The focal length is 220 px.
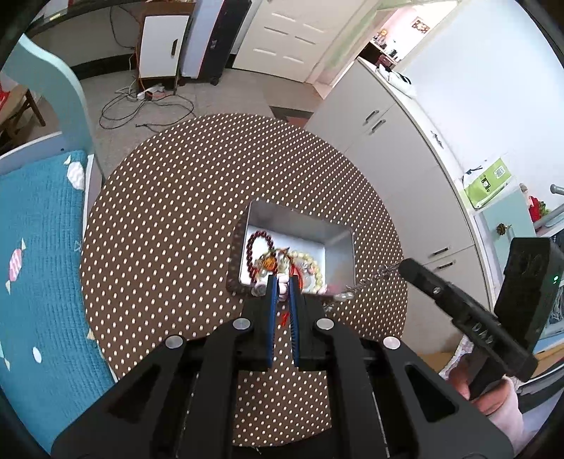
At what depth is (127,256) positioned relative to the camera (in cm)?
21.0

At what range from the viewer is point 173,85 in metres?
1.104

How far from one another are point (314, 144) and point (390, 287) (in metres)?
0.328

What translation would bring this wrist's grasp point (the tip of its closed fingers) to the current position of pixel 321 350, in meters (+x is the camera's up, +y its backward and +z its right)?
(-0.017, 0.047, 0.016)

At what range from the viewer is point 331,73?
1893mm

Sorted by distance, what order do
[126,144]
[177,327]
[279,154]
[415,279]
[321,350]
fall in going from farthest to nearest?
[126,144] > [279,154] > [177,327] > [415,279] > [321,350]

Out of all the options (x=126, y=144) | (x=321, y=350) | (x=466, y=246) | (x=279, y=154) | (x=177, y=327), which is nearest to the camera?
(x=321, y=350)

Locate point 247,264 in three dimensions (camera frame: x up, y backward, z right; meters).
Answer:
(-0.044, -0.275, -0.047)

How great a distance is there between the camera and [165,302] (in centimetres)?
21.5

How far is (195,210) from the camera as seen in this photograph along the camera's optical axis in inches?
10.63

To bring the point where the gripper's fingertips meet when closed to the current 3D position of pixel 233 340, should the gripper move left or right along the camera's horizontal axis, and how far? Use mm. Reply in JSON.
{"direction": "left", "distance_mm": 22}

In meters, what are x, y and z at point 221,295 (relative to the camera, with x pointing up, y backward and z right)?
(-0.079, -0.247, -0.076)

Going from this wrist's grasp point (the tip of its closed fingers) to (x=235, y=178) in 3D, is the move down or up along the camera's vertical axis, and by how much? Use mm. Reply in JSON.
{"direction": "up", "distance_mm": 113}

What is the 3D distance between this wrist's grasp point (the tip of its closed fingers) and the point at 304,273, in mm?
175

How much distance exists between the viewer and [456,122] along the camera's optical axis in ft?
2.949

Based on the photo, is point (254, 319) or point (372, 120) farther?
point (372, 120)

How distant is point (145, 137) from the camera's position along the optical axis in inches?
38.07

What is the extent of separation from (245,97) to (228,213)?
154.6 centimetres

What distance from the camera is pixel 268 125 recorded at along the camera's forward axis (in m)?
0.390

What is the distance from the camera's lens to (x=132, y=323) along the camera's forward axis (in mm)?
184

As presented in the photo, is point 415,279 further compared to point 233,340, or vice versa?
point 415,279

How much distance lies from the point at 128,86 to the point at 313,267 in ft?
5.827

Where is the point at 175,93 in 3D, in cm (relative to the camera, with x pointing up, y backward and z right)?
(95.9, -115.0, -76.8)

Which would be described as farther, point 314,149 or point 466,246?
point 466,246

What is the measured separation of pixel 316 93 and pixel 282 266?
224.3cm

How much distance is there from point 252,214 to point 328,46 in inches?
87.12

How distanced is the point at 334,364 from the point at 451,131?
150.8 centimetres
